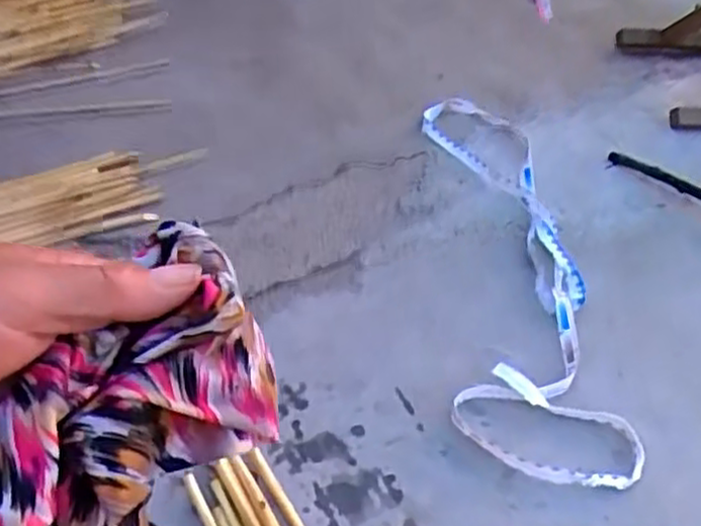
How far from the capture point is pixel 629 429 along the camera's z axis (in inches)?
28.48

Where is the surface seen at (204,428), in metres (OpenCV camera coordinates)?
(-0.048, 0.055, 0.254)

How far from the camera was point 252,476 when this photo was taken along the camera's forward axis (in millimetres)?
673

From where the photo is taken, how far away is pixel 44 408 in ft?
0.744

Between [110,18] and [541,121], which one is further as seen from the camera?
[110,18]

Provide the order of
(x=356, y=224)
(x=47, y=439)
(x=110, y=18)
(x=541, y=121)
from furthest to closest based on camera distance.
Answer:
(x=110, y=18) > (x=541, y=121) > (x=356, y=224) > (x=47, y=439)

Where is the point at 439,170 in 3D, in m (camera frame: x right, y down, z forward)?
(0.117, -0.121, 0.988)

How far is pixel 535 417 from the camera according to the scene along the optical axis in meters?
0.735

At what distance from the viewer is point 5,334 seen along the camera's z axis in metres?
0.225

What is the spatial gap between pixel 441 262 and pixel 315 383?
0.709 feet

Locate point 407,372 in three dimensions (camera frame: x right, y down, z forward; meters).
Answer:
(0.058, 0.113, 0.779)

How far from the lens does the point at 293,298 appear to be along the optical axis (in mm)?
875

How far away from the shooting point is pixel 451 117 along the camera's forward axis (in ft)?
3.598

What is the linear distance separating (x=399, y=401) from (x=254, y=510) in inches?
7.24

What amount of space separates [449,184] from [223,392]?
2.522 feet

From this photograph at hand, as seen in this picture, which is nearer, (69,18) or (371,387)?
(371,387)

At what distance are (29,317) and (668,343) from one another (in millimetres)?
730

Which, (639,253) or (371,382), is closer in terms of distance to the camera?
(371,382)

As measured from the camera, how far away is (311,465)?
28.08 inches

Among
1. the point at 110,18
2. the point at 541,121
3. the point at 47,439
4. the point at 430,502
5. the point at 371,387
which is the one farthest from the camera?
the point at 110,18

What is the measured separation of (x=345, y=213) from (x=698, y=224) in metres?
0.437

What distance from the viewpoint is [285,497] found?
2.244 ft

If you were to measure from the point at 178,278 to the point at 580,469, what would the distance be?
55.2 centimetres
